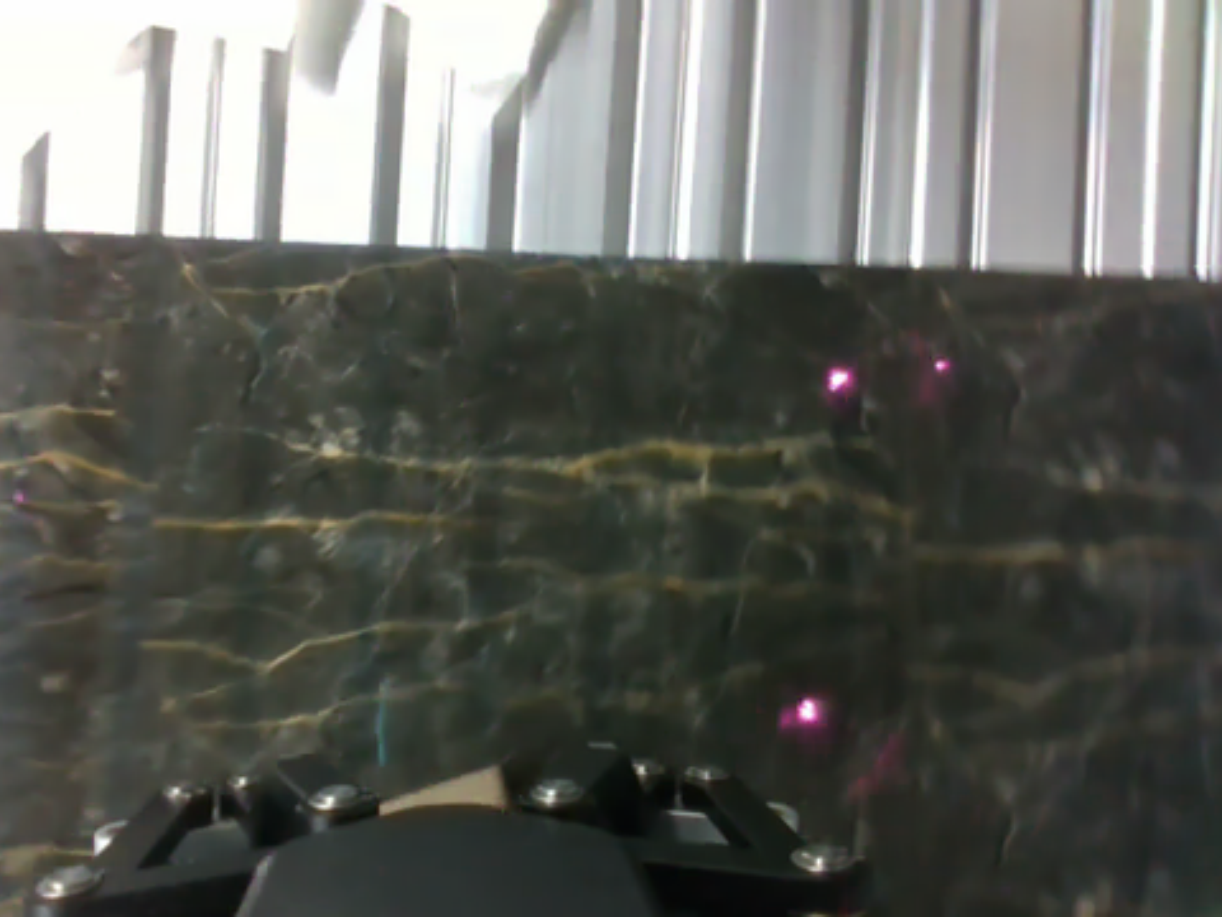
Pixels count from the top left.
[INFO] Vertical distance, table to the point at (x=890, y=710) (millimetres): 0
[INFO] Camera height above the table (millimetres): 385
